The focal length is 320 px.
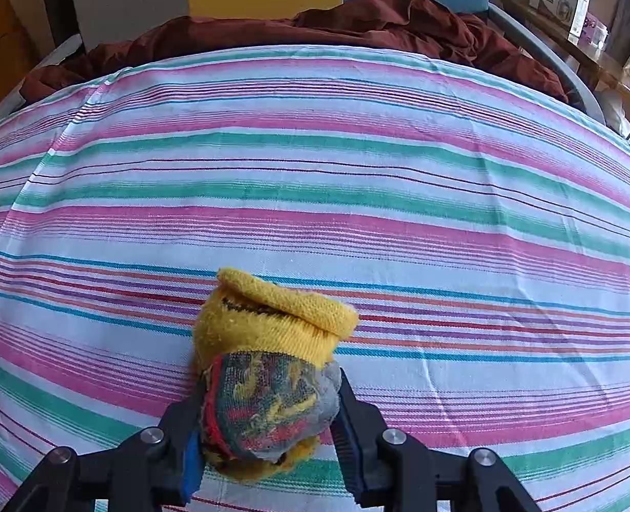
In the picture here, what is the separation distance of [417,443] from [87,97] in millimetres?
400

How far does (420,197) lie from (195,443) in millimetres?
160

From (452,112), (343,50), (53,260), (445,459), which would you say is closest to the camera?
(445,459)

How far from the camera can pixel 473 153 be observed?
0.194 m

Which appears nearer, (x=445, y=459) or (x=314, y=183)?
(x=445, y=459)

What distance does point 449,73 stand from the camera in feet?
0.824

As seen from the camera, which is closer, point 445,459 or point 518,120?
point 445,459

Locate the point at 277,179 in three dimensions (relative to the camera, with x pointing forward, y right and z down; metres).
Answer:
(0.175, -0.021, -0.043)

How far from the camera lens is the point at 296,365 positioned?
8.5 cm

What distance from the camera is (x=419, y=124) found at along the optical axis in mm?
205

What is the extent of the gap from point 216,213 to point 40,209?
0.513ft

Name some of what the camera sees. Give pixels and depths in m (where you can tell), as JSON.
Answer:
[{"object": "maroon blanket", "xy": [381, 20]}, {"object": "striped cloth", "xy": [381, 190], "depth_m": 0.172}, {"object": "rolled sock", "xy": [269, 371], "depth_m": 0.083}]

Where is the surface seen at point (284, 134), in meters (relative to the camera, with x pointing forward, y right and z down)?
(0.194, -0.018, -0.079)

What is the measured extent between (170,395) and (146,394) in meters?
0.012

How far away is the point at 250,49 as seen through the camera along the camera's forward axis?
27.0cm

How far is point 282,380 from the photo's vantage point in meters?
0.082

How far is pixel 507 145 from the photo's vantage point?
0.201 metres

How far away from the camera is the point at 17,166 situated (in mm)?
205
